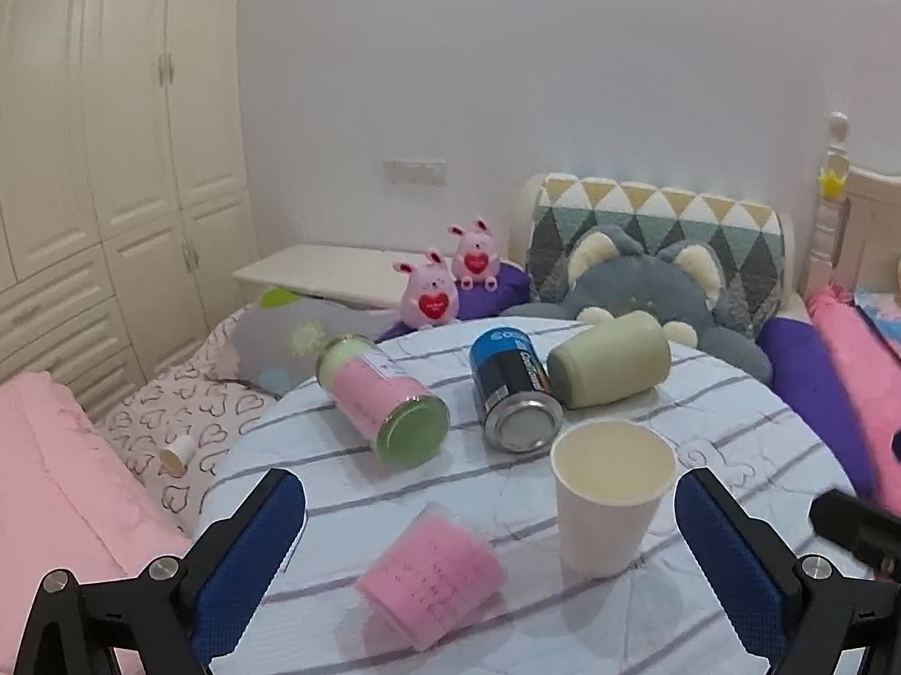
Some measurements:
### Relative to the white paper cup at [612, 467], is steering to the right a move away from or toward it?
toward

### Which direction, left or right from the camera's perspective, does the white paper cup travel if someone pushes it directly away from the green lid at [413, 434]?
right

